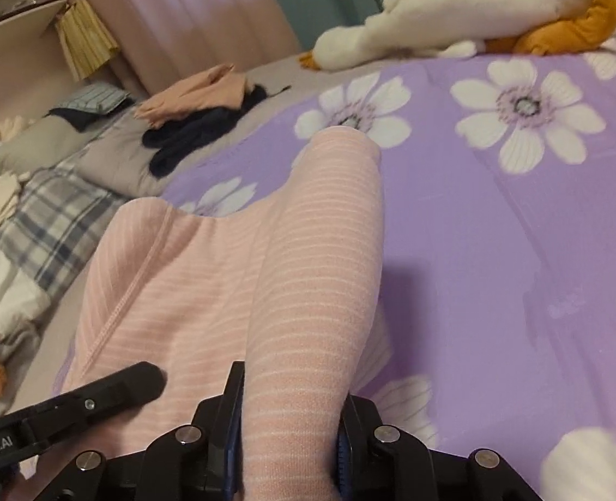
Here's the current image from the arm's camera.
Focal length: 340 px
Comparing pixel <125, 245> with pixel <29, 321>, the object at greater depth is pixel <29, 321>.
Pixel <264, 161> lies at roughly 63.4 centimetres from the camera.
The distance between the lens and pixel <67, 240> is 70.3 centimetres.
Looking through the camera, pixel <539, 191> is about 29.3 centimetres away.
In this photo, of pixel <399, 29> and pixel <43, 429>, the more distant one is pixel <399, 29>.
The estimated distance from pixel <43, 429> to pixel <399, 29> is 79.0 centimetres.
